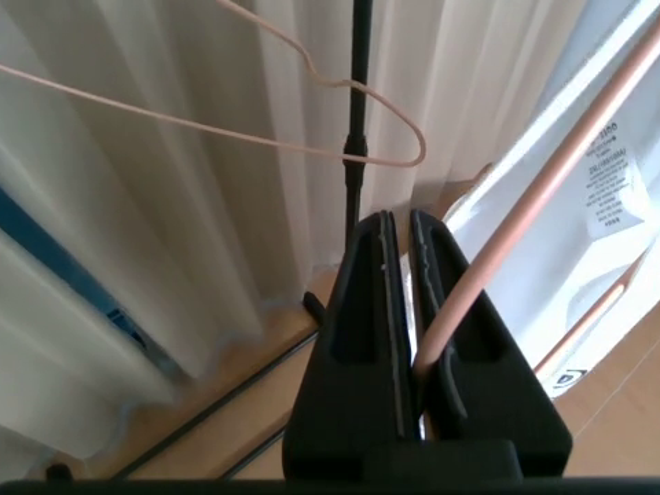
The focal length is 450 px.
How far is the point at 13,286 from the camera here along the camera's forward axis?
709mm

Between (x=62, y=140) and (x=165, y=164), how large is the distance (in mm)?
149

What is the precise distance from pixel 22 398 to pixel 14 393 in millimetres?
25

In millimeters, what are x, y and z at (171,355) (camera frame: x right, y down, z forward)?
(-370, 254, 1078)

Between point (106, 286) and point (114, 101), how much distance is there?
1.104 feet

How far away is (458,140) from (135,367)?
952 mm

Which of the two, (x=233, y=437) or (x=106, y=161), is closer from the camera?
(x=106, y=161)

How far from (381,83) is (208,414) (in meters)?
0.959

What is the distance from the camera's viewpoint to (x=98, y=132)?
0.641m

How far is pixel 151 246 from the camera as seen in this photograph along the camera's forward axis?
853mm

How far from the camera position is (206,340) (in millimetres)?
1201

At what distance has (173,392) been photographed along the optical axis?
1.251m

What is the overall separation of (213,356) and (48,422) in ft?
1.321

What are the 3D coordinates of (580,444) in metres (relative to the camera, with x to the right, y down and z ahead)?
(0.677, 0.534, 1.143)

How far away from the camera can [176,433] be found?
1.199 m

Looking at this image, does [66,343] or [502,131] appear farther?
[502,131]

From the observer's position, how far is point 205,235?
0.894 metres

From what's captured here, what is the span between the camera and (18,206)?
0.612m

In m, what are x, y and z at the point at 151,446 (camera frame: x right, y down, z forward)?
(-0.461, 0.518, 1.194)

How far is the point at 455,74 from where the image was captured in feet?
3.044

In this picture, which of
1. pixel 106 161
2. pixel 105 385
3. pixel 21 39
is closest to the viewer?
pixel 21 39

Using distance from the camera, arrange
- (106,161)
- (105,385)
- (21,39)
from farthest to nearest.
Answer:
(105,385) → (106,161) → (21,39)

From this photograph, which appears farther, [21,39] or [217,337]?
[217,337]
